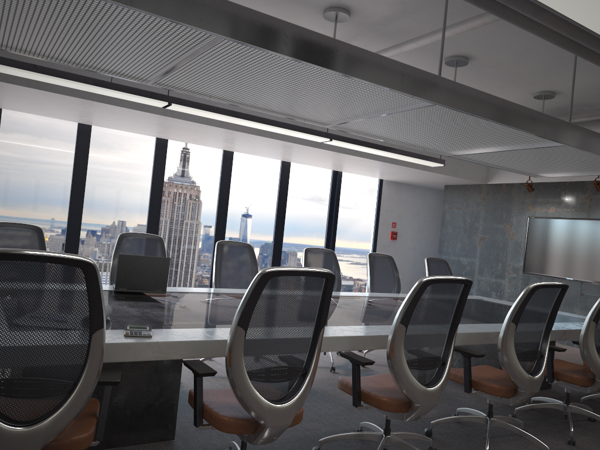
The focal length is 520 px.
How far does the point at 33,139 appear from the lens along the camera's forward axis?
724cm

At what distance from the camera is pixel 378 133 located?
491 cm

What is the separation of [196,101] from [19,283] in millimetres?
4958

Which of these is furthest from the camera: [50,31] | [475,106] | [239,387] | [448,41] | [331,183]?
[331,183]

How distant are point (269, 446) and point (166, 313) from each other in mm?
1021

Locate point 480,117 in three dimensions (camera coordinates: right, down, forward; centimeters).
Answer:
(134, -80, 385)

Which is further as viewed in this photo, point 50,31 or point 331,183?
point 331,183

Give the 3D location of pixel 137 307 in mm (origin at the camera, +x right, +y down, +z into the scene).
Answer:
(-1005, 512, 3212)

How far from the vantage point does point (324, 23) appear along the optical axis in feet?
16.5

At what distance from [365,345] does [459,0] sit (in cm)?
300

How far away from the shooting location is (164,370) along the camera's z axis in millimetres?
3046

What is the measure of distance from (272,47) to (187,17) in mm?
494

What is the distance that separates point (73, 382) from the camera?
6.23 feet

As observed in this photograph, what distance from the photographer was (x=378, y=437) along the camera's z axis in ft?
10.0

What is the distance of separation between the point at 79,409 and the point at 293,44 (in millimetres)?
2144

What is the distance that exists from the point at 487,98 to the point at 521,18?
2.19 feet

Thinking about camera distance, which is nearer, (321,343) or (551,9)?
(321,343)

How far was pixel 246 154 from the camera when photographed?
355 inches

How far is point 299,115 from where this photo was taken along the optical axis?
14.6ft

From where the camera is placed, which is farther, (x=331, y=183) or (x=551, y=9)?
(x=331, y=183)

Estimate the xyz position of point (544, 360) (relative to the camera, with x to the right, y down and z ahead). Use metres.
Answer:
(1.61, 0.89, 3.43)

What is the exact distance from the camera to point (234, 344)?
2.23 m

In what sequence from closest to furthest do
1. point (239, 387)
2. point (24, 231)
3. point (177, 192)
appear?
point (239, 387)
point (24, 231)
point (177, 192)
